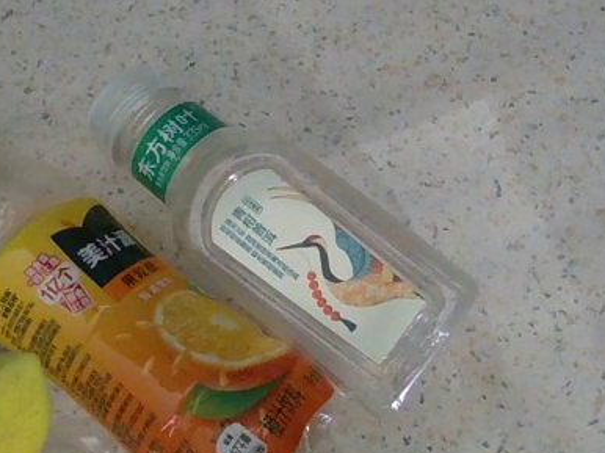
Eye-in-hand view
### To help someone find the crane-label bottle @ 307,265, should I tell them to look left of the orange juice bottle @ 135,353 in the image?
No.

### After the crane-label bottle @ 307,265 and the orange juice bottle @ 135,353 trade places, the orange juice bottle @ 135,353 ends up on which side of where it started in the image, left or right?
Right.

